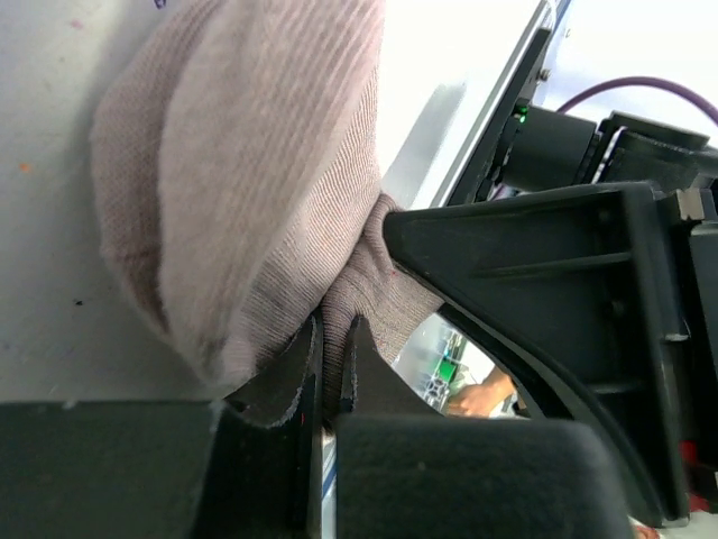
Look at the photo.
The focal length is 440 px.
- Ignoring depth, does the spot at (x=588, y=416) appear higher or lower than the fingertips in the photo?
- Lower
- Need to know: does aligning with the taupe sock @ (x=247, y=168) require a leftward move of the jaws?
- Yes
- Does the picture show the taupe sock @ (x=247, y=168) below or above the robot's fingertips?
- Above
